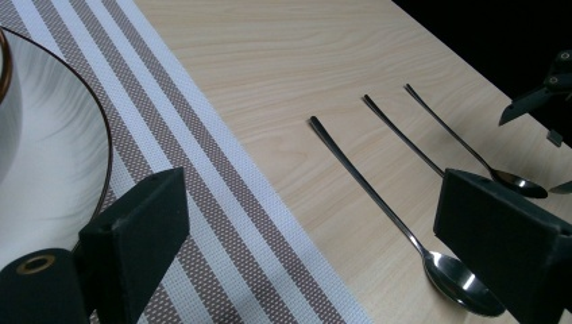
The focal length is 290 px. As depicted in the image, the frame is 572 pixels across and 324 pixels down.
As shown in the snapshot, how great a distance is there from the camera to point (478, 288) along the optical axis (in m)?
0.191

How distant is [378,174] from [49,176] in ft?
0.705

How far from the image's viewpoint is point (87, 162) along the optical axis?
0.444 ft

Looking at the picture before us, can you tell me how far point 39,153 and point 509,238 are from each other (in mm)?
188

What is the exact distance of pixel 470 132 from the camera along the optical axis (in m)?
0.352

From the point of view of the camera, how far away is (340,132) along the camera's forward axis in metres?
0.256

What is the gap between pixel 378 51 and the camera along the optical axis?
0.392 meters

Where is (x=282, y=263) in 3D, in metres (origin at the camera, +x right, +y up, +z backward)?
(-0.002, -0.057, -0.164)

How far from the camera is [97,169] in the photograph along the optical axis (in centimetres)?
12.9

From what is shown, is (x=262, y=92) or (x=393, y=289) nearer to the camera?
(x=393, y=289)

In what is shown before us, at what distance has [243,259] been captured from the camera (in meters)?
0.157

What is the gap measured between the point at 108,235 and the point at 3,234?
4.00 inches

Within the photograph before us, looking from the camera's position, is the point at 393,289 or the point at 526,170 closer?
the point at 393,289

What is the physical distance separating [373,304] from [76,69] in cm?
23.8

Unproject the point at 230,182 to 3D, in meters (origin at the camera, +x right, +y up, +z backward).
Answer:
(-0.035, -0.013, -0.183)

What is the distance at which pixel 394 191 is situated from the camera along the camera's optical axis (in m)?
0.237

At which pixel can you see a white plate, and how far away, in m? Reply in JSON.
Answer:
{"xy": [54, 154], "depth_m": 0.141}

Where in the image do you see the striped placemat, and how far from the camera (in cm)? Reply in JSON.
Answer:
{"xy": [223, 203], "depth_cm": 17.3}
